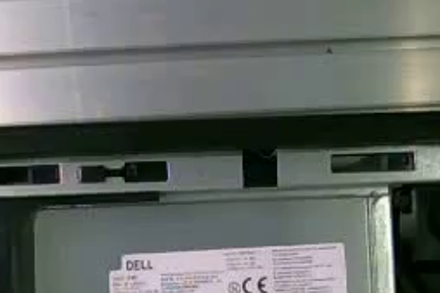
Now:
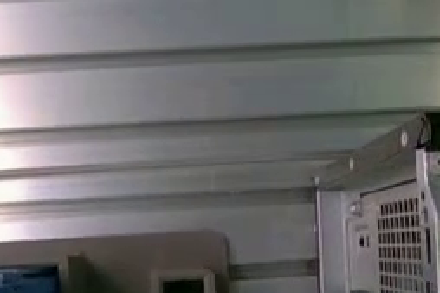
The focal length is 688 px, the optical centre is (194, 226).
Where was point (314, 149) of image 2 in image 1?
hidden
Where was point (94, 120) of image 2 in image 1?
out of view
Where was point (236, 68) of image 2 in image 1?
out of view
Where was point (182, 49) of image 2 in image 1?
out of view
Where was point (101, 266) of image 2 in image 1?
out of view
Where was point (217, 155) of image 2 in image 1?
out of view
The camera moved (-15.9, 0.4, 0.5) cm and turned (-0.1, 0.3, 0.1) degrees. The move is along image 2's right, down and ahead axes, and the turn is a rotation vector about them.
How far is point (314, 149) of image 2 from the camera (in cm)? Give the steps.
Match in image 1: hidden, so can't triangulate
Depth ≈ 37.5 cm
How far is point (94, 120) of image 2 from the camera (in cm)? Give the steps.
Match in image 1: out of view, so can't triangulate
Depth ≈ 37.2 cm
